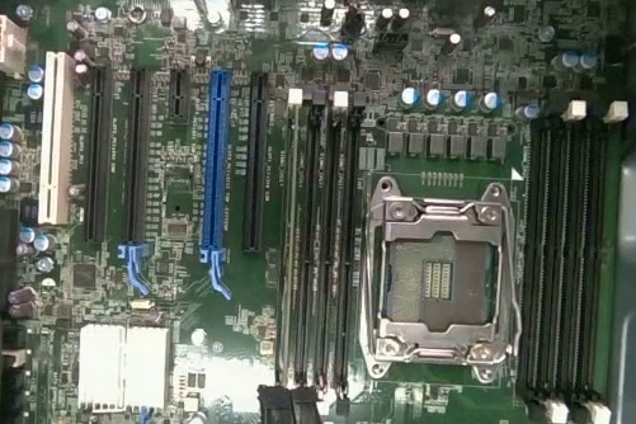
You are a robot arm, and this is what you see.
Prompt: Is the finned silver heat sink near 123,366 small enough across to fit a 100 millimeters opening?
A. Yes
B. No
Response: A. Yes

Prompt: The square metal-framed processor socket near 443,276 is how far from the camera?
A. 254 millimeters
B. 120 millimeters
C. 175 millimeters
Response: A. 254 millimeters

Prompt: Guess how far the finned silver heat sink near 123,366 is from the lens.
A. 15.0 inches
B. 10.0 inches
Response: B. 10.0 inches

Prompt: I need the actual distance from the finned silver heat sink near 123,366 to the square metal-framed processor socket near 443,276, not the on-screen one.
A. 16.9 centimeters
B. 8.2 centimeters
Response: A. 16.9 centimeters

